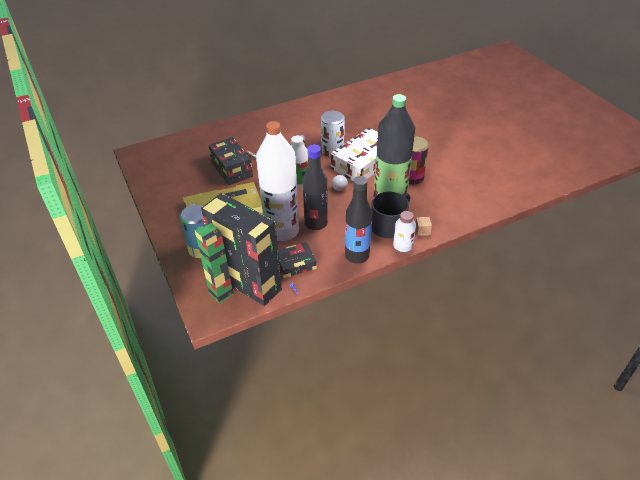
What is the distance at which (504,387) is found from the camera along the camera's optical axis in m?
1.893

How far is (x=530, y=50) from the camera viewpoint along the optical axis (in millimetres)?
3519

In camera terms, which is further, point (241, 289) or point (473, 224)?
point (473, 224)

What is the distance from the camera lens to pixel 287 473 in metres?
1.703

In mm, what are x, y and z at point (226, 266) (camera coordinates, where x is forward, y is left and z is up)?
(1241, 201, -57)

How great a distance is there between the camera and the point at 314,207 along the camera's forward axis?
1405 mm

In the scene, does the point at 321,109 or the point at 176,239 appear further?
the point at 321,109

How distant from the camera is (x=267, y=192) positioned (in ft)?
4.361

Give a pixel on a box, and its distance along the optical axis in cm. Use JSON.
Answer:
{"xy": [296, 260], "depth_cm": 134.8}

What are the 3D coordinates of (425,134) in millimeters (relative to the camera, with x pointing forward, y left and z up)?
(1747, -320, 320)

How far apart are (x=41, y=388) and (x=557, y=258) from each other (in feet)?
6.422

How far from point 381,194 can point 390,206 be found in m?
0.051

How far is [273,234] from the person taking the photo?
46.67 inches

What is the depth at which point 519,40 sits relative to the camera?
3.613 meters

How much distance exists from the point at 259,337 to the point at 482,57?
128.7 centimetres

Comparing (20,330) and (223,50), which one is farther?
(223,50)

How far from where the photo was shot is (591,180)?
5.189ft

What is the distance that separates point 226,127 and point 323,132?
13.72 inches
